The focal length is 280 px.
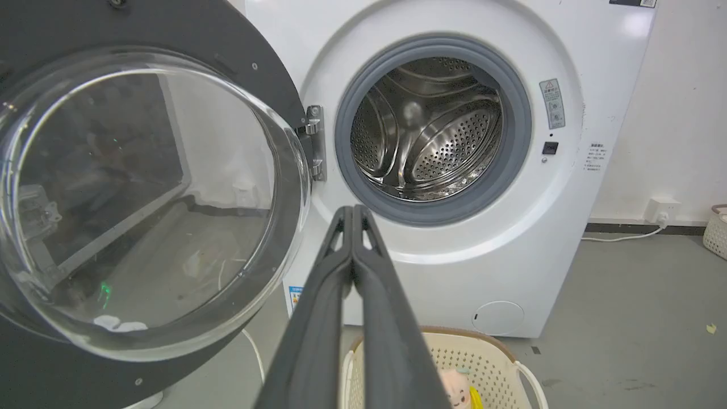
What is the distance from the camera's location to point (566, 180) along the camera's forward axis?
1.545 feet

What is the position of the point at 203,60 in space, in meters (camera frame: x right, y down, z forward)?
(-0.166, -0.146, 0.289)

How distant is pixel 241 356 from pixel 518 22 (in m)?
0.854

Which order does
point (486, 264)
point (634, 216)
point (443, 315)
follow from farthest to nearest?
point (634, 216) → point (443, 315) → point (486, 264)

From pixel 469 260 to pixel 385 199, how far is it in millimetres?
211

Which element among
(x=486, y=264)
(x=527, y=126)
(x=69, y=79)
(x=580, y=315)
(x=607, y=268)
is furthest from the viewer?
(x=607, y=268)

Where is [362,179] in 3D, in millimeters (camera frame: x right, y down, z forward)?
(3, -34, 539)

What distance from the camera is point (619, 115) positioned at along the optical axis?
0.416 m

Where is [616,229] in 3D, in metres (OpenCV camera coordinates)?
(1.019, 0.128, 1.058)

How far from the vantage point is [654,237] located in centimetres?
102.9

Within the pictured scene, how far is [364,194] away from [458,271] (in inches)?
10.03

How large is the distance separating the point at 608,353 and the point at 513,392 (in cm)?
37.8

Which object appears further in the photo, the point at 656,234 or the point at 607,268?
the point at 656,234

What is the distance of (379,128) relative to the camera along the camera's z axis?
852 millimetres

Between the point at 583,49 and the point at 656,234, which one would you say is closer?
the point at 583,49

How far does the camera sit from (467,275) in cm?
57.7

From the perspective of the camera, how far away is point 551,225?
508 millimetres

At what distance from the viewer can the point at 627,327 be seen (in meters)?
0.688

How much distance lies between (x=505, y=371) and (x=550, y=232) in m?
0.267

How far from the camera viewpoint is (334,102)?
479 mm

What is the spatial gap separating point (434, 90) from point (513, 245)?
0.484 m

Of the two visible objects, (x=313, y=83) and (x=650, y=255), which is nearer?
(x=313, y=83)

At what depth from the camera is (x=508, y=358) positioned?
1.563 feet
